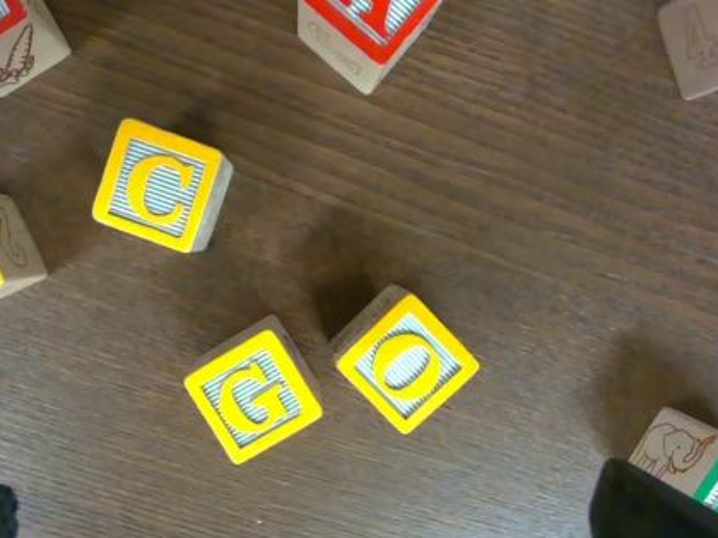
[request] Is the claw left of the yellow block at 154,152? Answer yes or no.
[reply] no
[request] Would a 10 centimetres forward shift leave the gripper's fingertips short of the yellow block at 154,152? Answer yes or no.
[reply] no
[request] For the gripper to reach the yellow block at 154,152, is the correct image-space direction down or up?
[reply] up
